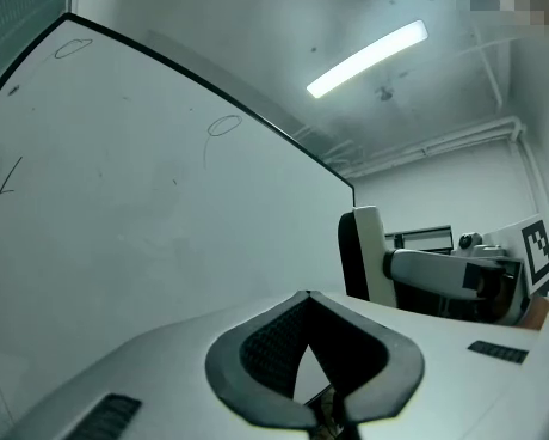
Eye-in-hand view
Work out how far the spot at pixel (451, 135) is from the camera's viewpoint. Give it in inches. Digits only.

59.9

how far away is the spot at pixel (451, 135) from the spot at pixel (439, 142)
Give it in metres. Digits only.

0.202

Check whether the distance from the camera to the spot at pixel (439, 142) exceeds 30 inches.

Yes.

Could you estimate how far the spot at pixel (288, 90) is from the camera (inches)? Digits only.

87.5

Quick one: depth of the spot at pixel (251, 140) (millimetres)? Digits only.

450

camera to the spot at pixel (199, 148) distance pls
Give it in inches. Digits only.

14.0

